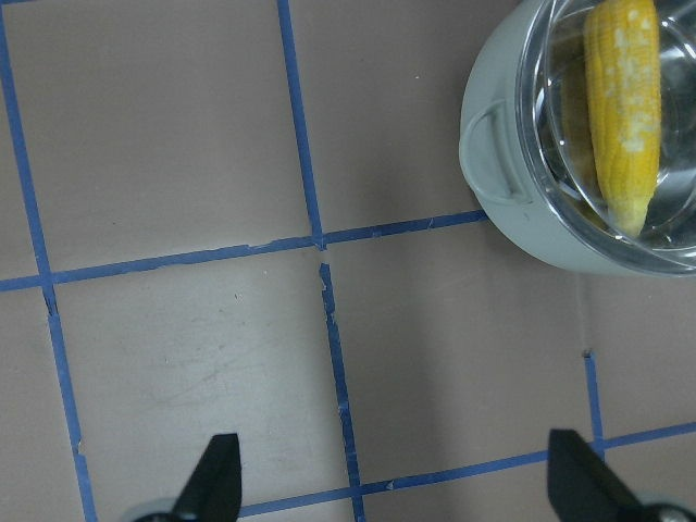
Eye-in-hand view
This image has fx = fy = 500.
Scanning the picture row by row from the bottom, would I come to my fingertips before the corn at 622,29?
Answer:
yes
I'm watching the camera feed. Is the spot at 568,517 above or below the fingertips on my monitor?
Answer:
below
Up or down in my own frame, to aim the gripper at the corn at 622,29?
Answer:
up
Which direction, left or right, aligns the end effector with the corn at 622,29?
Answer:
right
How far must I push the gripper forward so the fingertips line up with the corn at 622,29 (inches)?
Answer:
9.1 in
